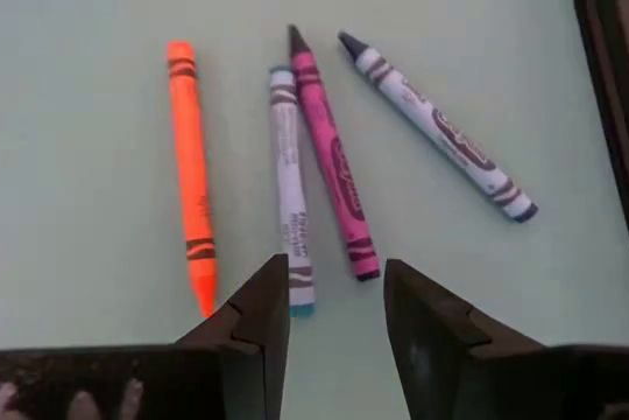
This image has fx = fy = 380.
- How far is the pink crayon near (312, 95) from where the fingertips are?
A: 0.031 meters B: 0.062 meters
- B
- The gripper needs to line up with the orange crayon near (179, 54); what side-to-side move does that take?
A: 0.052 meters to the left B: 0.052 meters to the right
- A
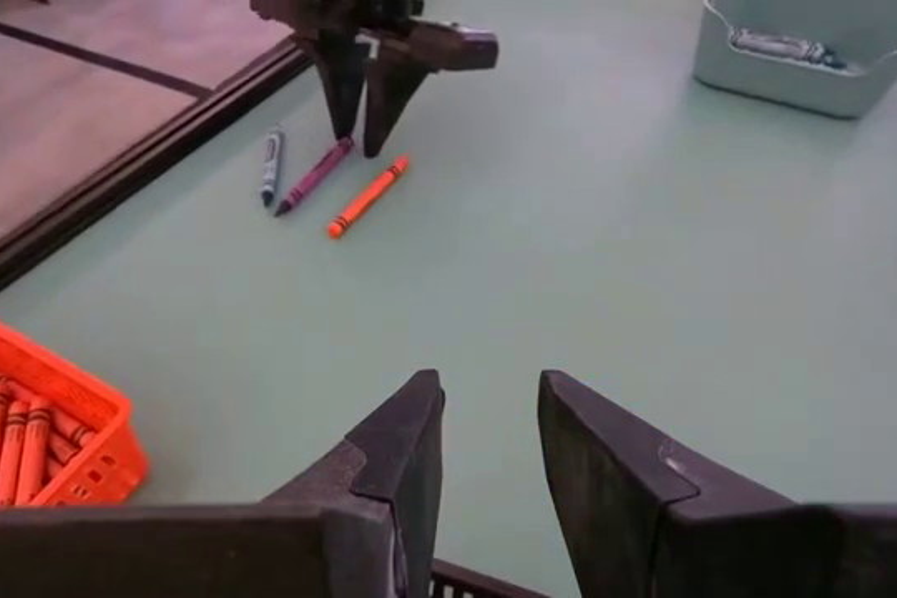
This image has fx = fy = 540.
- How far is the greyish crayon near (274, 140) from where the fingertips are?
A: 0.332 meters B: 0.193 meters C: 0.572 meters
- A
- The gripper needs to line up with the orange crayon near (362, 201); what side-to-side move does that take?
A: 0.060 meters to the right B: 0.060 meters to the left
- B
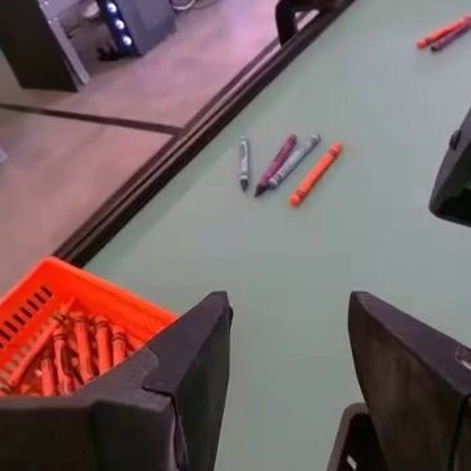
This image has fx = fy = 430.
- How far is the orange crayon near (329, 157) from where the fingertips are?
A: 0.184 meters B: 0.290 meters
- B
